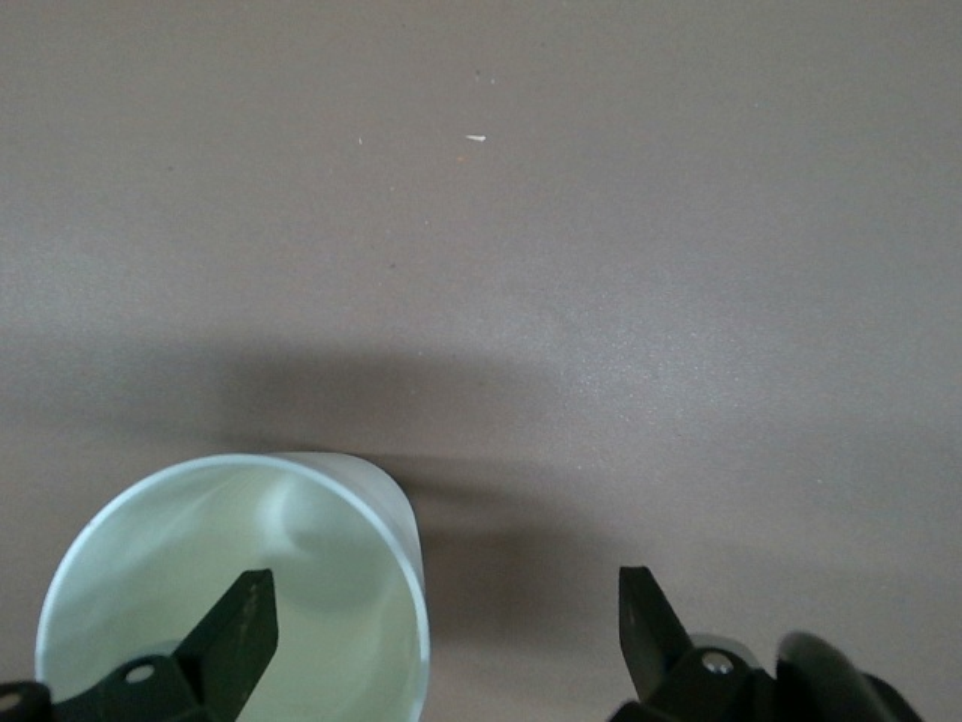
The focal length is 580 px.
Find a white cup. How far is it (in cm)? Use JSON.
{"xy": [325, 519], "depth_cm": 18.9}
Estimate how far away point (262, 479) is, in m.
0.184
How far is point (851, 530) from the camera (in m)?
0.188
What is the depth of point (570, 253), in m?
0.191
